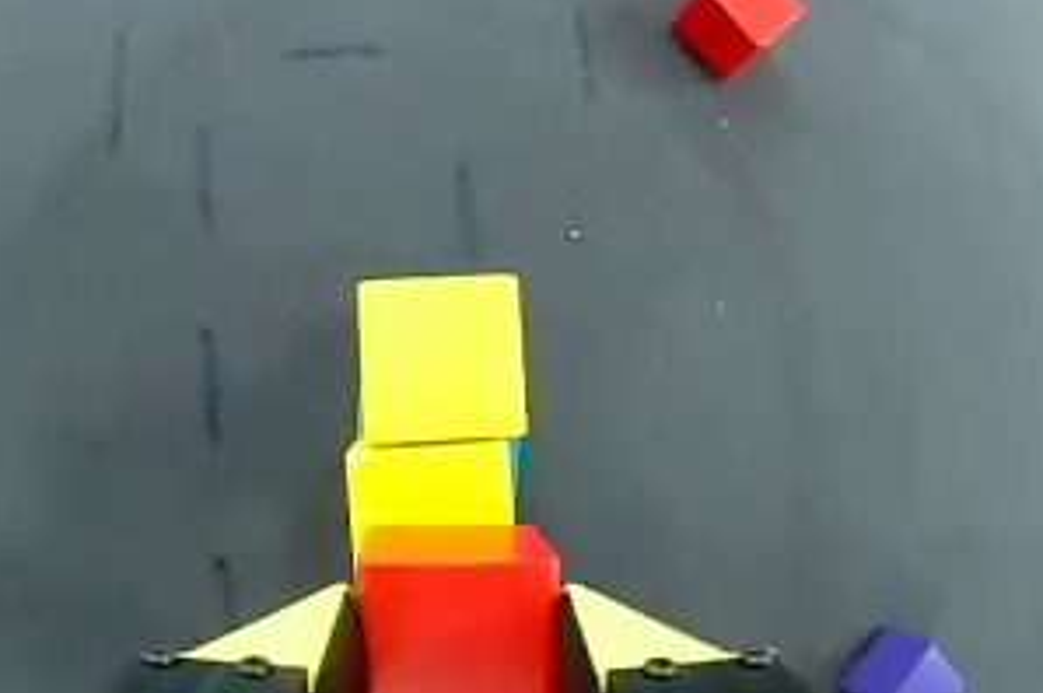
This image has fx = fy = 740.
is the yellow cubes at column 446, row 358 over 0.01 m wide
Yep.
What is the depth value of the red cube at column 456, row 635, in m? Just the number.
0.104
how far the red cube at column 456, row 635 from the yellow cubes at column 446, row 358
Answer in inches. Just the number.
2.0
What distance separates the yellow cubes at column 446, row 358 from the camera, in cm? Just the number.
13.6
